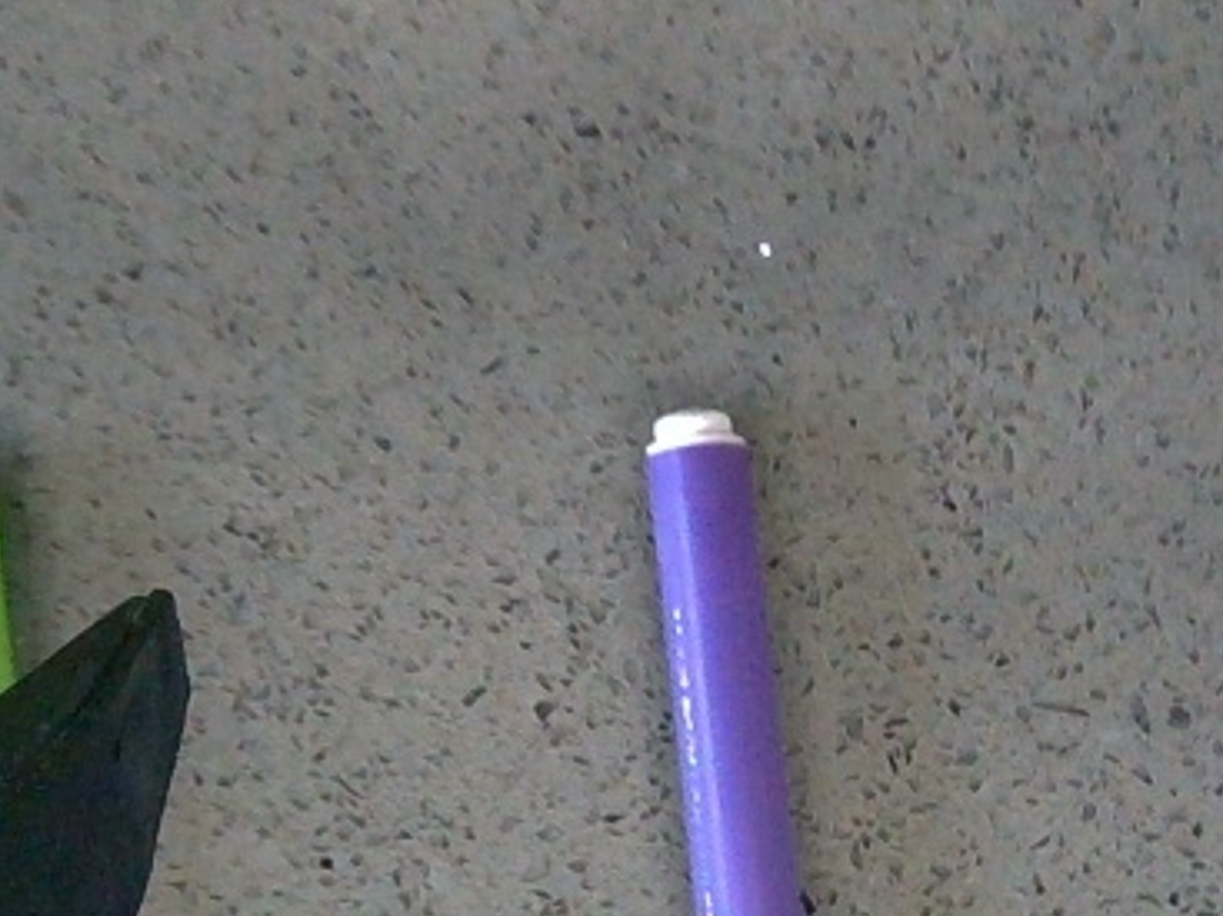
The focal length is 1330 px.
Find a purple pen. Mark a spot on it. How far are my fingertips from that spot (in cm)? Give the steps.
Where the fingertips would meet: at (699, 652), depth ≈ 10.2 cm
Purple pen: at (734, 787), depth ≈ 18.9 cm
Forward = object depth - fingertip depth = 18.9 - 10.2 = 8.7 cm
Right of the fingertips ≈ 1.3 cm
Down from the fingertips ≈ 3.8 cm
Total distance = √(forward² + right² + down²) = √(8.7² + 1.3² + 3.8²) = 9.6 cm
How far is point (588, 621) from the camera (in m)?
0.21
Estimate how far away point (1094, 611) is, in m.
0.20
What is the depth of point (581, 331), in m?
0.21
